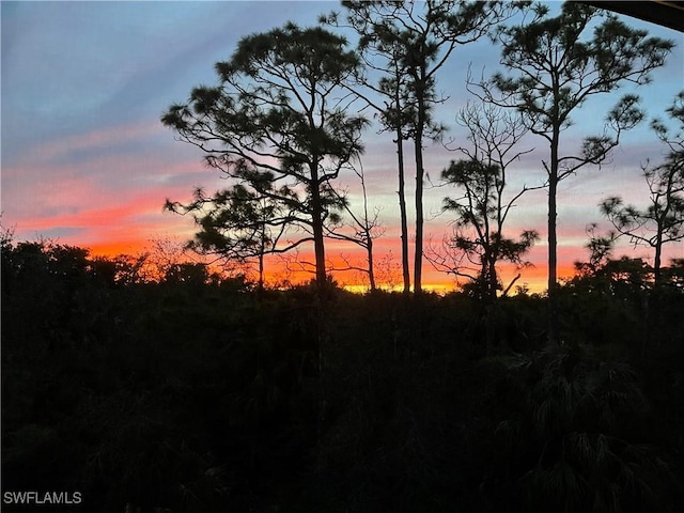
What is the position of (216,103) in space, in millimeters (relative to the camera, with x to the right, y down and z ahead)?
(-5192, -6341, 24859)

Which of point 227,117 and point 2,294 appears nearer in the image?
point 2,294

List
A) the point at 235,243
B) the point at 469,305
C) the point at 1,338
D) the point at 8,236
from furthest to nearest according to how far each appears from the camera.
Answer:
the point at 235,243 → the point at 469,305 → the point at 8,236 → the point at 1,338

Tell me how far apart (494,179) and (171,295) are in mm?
15473

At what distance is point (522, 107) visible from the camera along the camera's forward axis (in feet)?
85.0

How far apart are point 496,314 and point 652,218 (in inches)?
569

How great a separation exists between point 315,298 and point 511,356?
7.76 meters

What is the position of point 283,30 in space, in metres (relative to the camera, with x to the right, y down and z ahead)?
(-2.45, -9.52, 25.33)

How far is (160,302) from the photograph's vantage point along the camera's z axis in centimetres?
2248

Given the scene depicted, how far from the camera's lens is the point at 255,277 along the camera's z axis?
25.9 meters

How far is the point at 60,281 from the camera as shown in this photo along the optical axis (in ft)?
53.5

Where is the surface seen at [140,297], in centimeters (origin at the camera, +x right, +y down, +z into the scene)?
(-719, 147, 2145)

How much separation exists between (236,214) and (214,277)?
324 centimetres

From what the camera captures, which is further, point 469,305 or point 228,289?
point 228,289

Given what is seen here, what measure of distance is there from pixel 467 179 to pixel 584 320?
26.2 ft

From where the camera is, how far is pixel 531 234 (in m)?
26.5

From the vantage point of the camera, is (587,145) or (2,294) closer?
(2,294)

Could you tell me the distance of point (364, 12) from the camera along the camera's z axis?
85.1ft

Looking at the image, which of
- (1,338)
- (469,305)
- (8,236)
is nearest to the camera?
(1,338)

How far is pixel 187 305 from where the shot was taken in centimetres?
2284

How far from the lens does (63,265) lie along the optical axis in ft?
60.4

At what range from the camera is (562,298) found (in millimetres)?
28109

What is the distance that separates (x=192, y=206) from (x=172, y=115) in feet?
12.0
